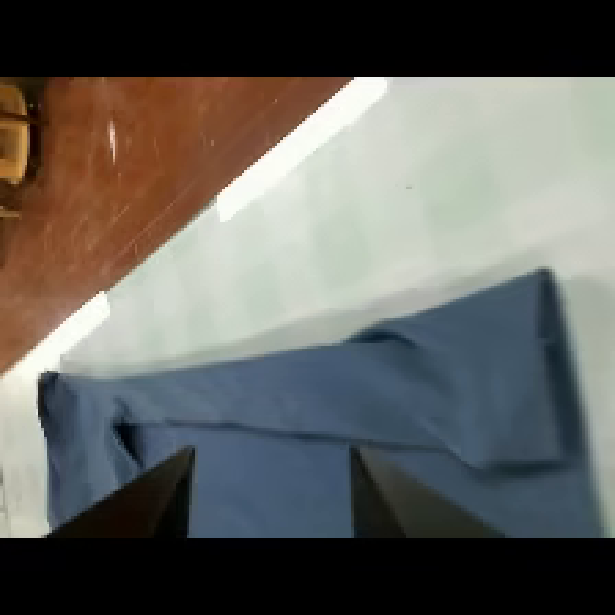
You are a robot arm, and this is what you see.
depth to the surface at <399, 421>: 13 inches
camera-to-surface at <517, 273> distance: 11 inches
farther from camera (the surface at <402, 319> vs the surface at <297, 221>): the surface at <297, 221>
